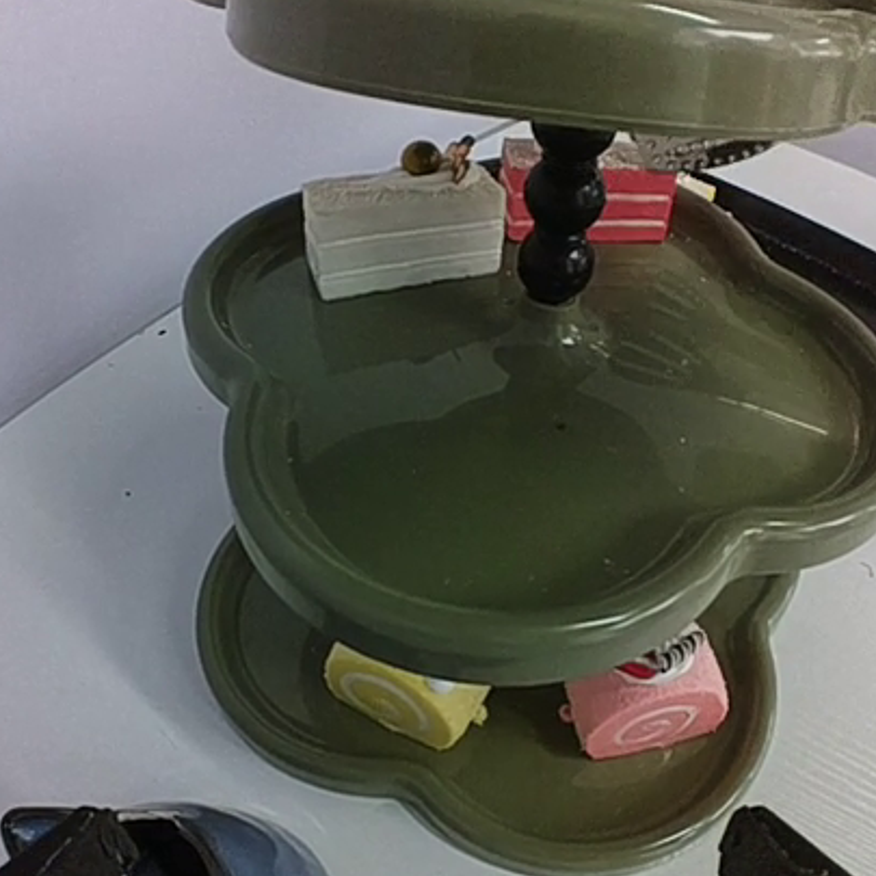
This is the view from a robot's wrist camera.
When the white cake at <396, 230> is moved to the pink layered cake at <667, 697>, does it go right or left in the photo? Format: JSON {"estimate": "right"}
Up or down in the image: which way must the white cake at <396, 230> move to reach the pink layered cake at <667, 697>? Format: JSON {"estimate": "down"}
